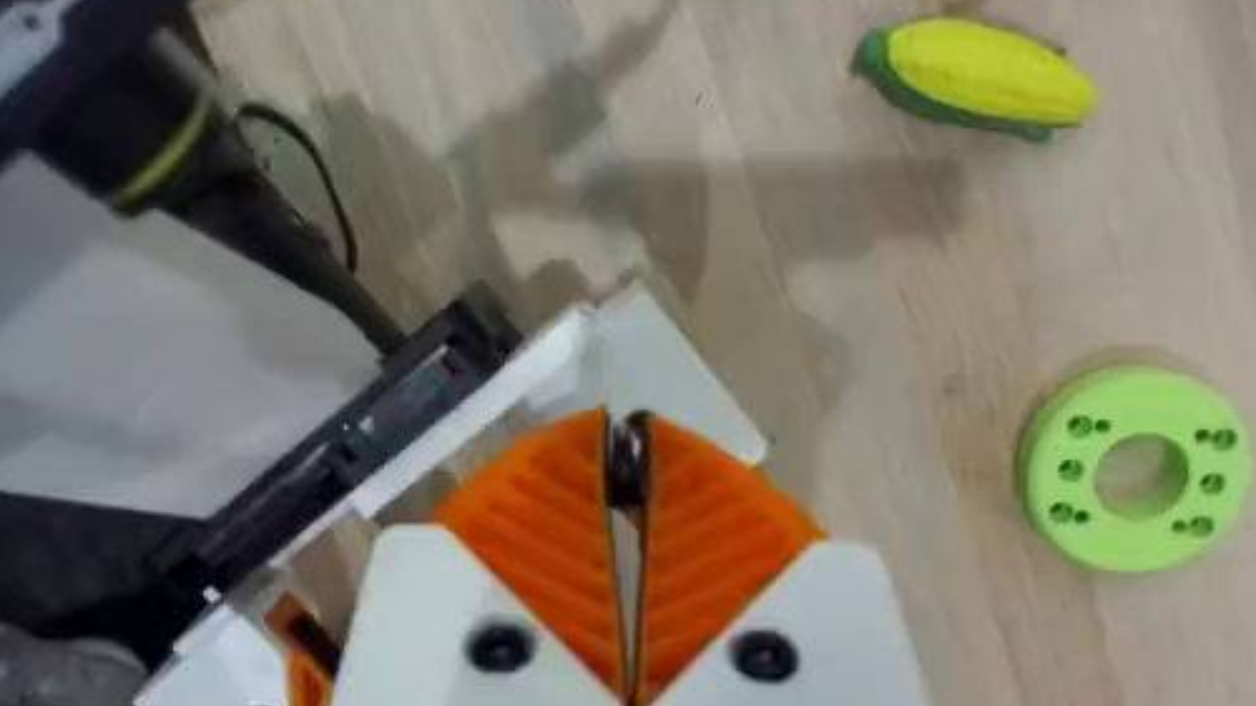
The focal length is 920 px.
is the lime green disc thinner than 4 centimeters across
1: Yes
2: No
2
